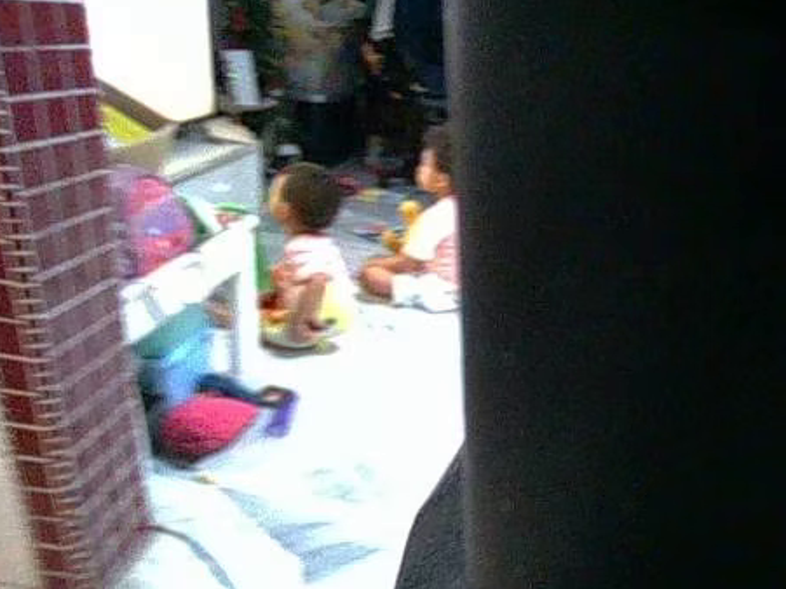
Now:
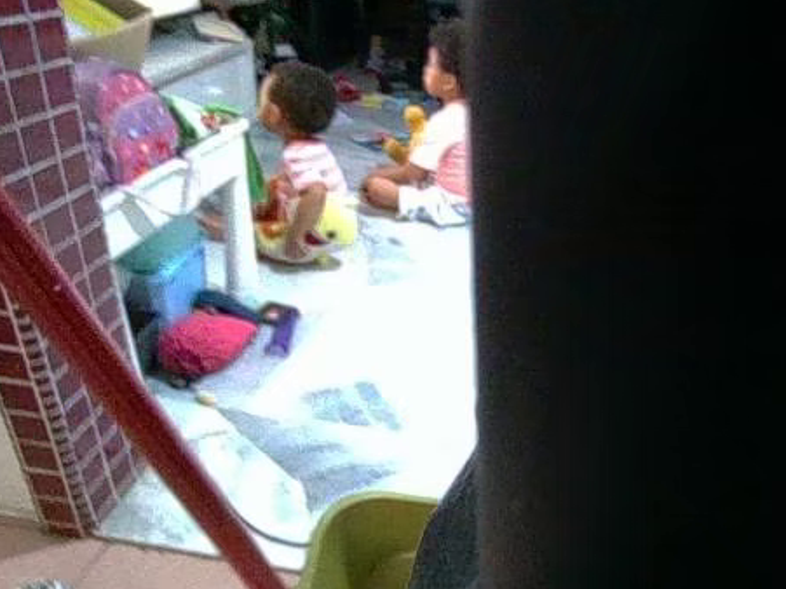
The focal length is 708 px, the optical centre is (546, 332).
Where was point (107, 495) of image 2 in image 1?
[108, 571]
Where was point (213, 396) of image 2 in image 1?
[214, 475]
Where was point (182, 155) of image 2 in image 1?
[195, 249]
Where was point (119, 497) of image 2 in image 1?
[120, 573]
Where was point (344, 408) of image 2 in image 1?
[339, 486]
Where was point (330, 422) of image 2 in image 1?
[325, 499]
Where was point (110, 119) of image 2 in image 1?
[135, 219]
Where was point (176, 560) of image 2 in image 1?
out of view
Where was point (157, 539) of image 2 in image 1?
out of view
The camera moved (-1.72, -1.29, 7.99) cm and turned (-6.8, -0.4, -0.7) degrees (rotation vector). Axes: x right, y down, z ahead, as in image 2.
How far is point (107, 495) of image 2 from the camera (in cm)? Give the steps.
In image 1: (108, 571)
Lens distortion: small
With the camera's turn undone = (108, 571) rotated by (6.8, 0.4, 0.7) degrees = (126, 475)
Shift in y = 475 - 495 = -20 px
Pixels from centre = 475 - 332 = 143 px
Depth = (focal length × move down - pixels from centre × move ahead) / shift = (708 × (-1.29) - 143 × 7.99) / (-20) = (-913.32 - 1142.57) / (-20) = -2055.89 / (-20) = 102.8 cm
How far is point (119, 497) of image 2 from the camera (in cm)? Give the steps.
In image 1: (120, 573)
Lens distortion: small
With the camera's turn undone = (120, 573) rotated by (6.8, 0.4, 0.7) degrees = (138, 477)
Shift in y = 477 - 497 = -20 px
Pixels from centre = 477 - 332 = 145 px
Depth = (focal length × move down - pixels from centre × move ahead) / shift = (708 × (-1.29) - 145 × 7.99) / (-20) = (-913.32 - 1158.55) / (-20) = -2071.87 / (-20) = 103.6 cm
